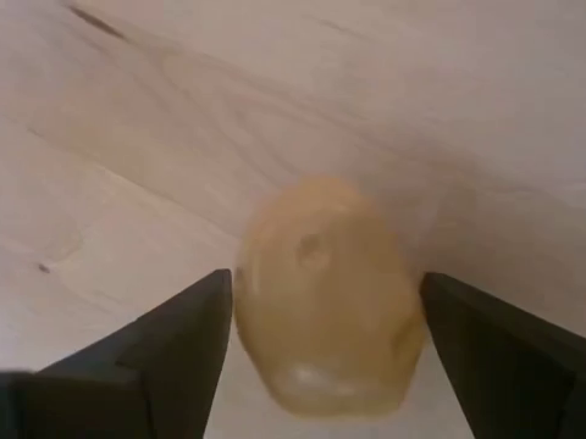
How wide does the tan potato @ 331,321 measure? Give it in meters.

0.05 meters

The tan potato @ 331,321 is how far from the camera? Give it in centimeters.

10 centimeters

